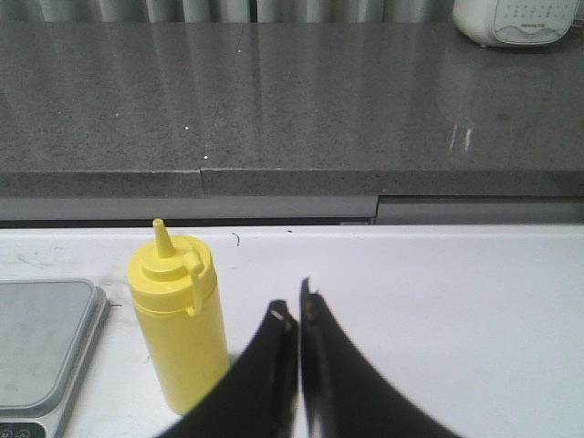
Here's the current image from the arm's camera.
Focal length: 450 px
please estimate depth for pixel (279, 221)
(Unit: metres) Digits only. 0.602
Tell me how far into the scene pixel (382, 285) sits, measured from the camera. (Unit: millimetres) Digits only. 518
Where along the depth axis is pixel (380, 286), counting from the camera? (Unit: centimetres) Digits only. 51.7
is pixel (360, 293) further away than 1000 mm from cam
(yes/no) no
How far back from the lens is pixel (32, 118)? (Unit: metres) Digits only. 0.645
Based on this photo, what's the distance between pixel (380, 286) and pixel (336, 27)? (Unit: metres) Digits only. 0.678
